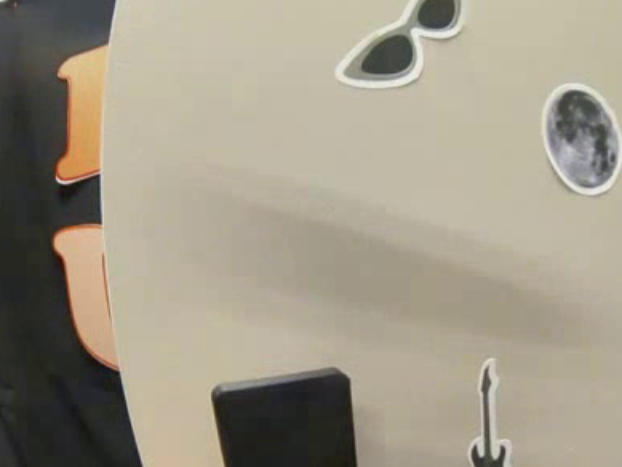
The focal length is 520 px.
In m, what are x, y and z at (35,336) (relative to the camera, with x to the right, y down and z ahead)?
(-0.514, 0.191, 0.854)

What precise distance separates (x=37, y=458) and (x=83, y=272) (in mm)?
429

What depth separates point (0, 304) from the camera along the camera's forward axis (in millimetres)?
849

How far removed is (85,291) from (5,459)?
0.423 meters

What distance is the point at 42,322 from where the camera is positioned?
85.2cm

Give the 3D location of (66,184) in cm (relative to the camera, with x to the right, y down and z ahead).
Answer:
(-43.0, -11.1, 84.8)

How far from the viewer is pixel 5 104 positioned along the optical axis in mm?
871

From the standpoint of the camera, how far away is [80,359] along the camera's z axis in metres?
0.841

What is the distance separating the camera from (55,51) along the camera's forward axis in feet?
2.853

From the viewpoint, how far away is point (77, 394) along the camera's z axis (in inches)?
33.31

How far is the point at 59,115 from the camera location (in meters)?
0.857

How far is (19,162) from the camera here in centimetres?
86.4

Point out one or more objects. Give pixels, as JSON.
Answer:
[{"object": "cabinet door", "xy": [432, 242]}]
